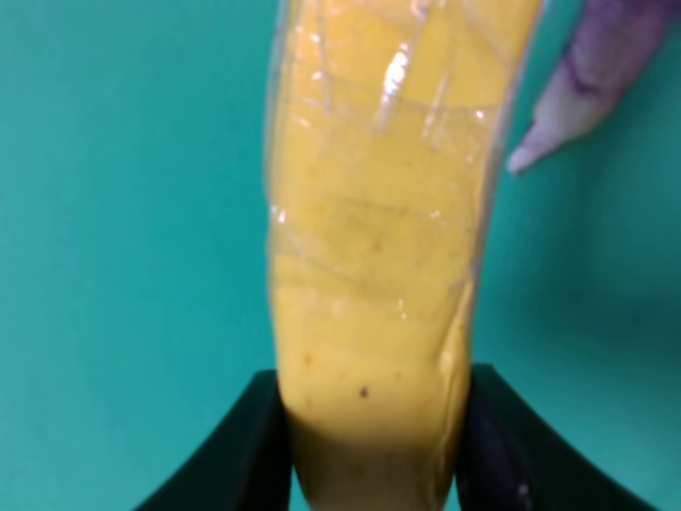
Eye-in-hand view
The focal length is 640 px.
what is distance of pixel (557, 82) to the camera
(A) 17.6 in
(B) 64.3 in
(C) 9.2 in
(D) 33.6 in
C
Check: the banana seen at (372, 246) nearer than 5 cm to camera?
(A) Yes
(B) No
B
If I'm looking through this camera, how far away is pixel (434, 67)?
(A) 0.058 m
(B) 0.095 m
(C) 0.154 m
B
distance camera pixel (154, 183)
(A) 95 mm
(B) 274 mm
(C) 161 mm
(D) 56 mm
B
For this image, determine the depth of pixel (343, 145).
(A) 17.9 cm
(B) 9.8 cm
B
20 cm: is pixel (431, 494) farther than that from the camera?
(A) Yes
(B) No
B
